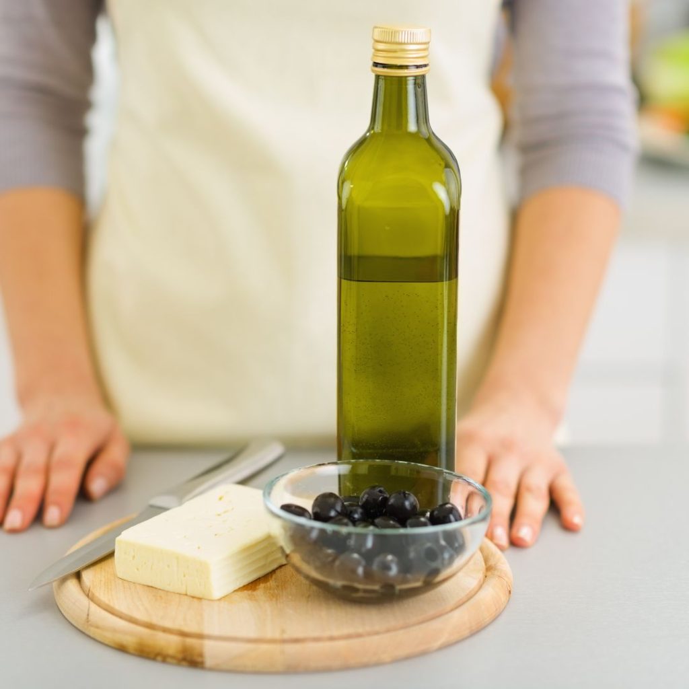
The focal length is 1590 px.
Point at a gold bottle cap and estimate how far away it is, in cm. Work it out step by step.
Position in the image: (400, 50)
Opposite edges: (373, 51), (428, 49)
Span in pixels = sqrt((428 - 373)^2 + (51 - 49)^2) = 55 px
Actual span: about 3.0 cm
Distance from the camera = focal length * actual span / span in pixels = 1590 * 3.0 / 55 = 86.7 cm
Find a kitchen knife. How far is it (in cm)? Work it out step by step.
Position in the image: (165, 502)
Opposite edges: (29, 587), (277, 442)
Span in pixels = sqrt((277 - 29)^2 + (587 - 442)^2) = 287 px
Actual span: about 18.8 cm
Distance from the camera = focal length * actual span / span in pixels = 1590 * 18.8 / 287 = 104.2 cm
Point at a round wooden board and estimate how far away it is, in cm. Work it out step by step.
Position in the image: (281, 619)
Opposite edges: (67, 619), (505, 605)
Span in pixels = sqrt((505 - 67)^2 + (619 - 605)^2) = 438 px
Actual span: about 23.9 cm
Distance from the camera = focal length * actual span / span in pixels = 1590 * 23.9 / 438 = 86.8 cm
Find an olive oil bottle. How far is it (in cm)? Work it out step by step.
Position in the image: (400, 270)
Opposite edges: (396, 456), (400, 29)
Span in pixels = sqrt((400 - 396)^2 + (456 - 29)^2) = 427 px
Actual span: about 25.1 cm
Distance from the camera = focal length * actual span / span in pixels = 1590 * 25.1 / 427 = 93.5 cm
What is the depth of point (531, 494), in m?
1.051
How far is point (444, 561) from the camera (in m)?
0.857
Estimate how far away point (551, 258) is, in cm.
124.8
